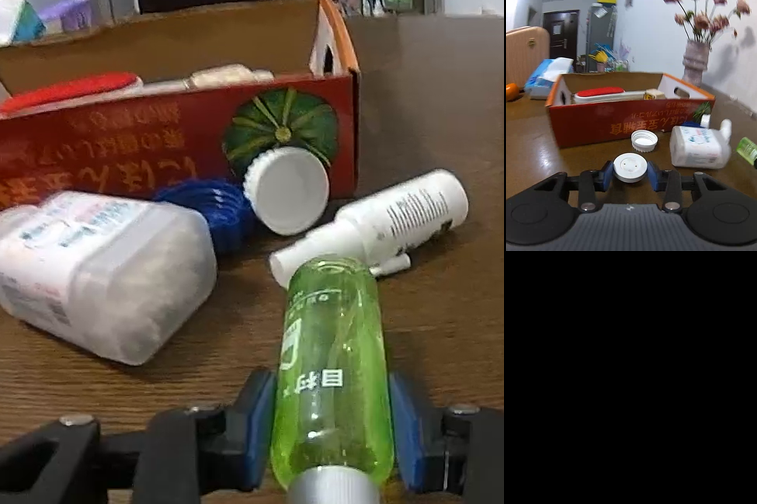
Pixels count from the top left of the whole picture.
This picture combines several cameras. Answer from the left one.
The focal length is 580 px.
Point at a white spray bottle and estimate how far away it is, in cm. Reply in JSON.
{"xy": [394, 222], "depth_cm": 25.0}
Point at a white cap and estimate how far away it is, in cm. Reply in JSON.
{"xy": [289, 191], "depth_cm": 27.7}
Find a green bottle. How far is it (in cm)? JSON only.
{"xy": [331, 354], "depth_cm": 14.1}
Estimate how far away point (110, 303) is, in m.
0.194
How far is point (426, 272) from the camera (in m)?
0.258
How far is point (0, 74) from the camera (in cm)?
46.2
